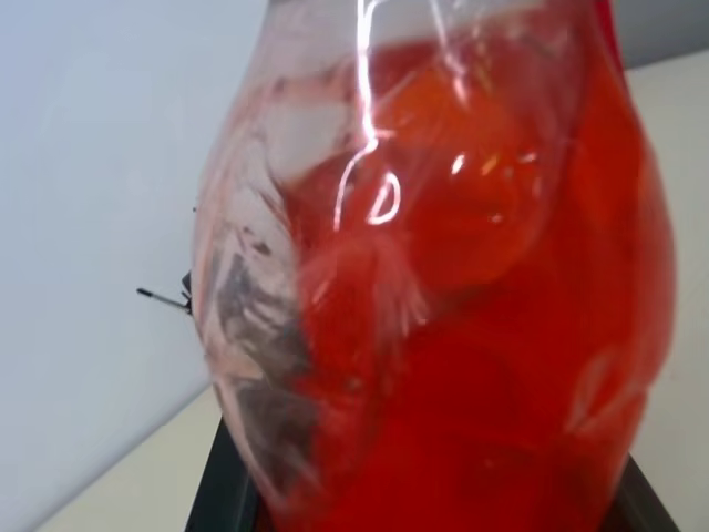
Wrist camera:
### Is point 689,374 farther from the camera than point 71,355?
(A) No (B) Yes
(A)

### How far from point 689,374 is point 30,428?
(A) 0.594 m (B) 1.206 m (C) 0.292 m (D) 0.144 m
(A)

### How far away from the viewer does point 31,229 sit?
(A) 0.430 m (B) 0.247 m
(A)

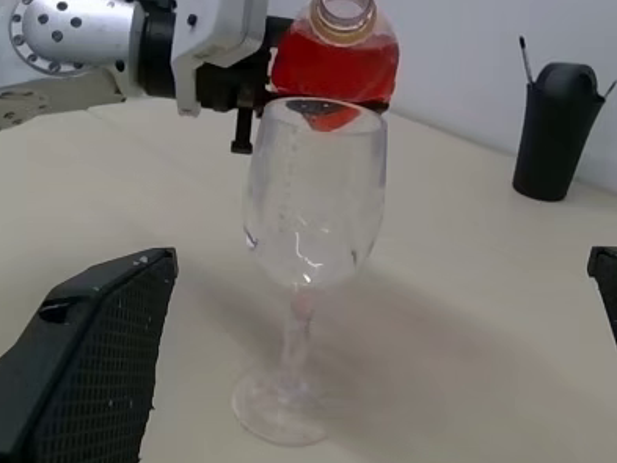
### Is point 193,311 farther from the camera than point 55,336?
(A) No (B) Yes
(B)

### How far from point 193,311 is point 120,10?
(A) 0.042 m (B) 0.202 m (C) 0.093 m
(B)

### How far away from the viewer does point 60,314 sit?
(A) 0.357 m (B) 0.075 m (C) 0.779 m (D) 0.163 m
(B)

